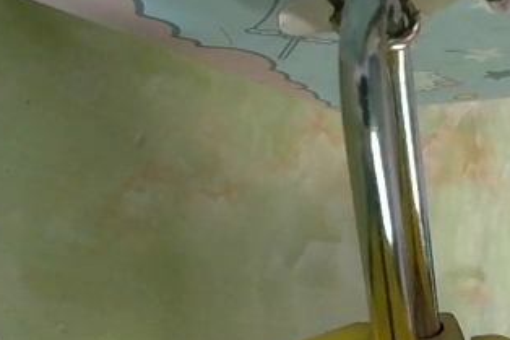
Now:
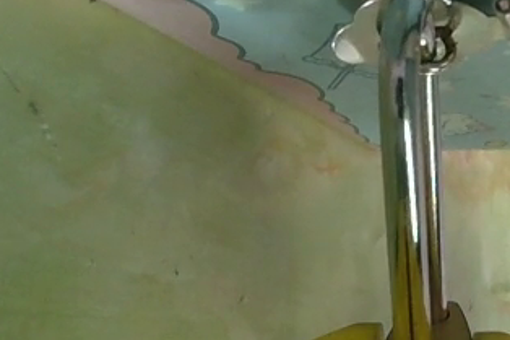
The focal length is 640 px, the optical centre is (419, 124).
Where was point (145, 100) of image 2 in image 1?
out of view
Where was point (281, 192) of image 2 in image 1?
[158, 227]
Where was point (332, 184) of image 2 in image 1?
[230, 209]
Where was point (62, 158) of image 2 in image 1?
out of view
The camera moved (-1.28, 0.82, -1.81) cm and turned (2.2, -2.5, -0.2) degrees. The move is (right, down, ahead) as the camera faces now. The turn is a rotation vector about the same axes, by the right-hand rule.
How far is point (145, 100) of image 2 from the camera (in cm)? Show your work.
In image 1: out of view, so can't triangulate
Depth by eye: about 9.8 cm
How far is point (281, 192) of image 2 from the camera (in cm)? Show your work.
In image 1: (158, 227)
Lens distortion: small
Corrected for the turn = (158, 227) rotated by (-2.2, 2.5, 0.2) degrees = (188, 250)
Shift in x = 188 - 281 = -93 px
Pixels from centre = 188 - 419 = -231 px
Depth = (focal length * move right - pixels from centre * move ahead) / shift = (640 * (-1.28) - (-231) * (-1.81)) / (-93) = (-819.2 - 418.11) / (-93) = -1237.31 / (-93) = 13.3 cm
